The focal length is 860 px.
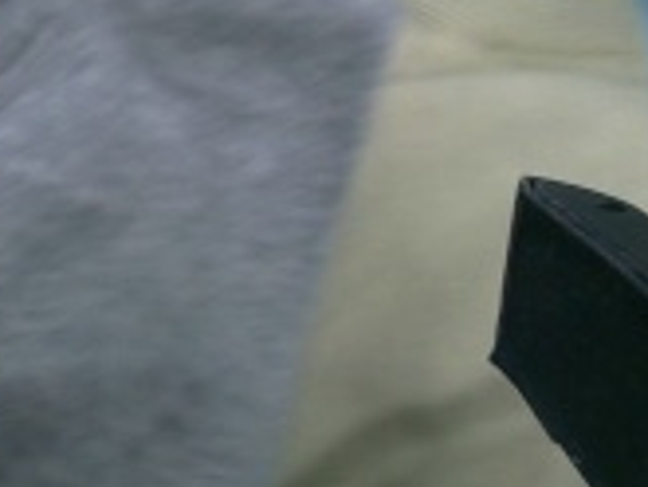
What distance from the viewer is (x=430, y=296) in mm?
157

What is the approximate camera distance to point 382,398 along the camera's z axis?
15.6cm

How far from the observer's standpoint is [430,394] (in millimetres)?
156

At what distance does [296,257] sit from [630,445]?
7.4 cm

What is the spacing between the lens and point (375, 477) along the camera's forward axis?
0.513 feet

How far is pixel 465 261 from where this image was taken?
0.158m

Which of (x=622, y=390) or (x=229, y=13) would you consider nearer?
(x=622, y=390)

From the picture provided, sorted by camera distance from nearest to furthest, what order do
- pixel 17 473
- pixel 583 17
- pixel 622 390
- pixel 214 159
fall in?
pixel 622 390, pixel 17 473, pixel 214 159, pixel 583 17

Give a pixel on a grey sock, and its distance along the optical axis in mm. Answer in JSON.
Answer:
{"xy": [147, 221], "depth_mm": 138}

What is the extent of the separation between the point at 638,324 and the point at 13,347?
84 mm

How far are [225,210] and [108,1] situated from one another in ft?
0.130

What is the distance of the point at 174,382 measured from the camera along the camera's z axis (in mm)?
131

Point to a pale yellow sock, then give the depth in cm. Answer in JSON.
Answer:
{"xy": [469, 300], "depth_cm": 15.7}

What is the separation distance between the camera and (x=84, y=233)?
0.430 feet

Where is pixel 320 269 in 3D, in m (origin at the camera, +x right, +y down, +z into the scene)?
(-0.001, 0.004, 0.152)

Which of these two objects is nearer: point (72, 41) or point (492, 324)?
point (72, 41)

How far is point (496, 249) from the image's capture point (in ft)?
0.523

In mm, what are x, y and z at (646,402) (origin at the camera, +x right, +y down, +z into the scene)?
(27, 14, 82)
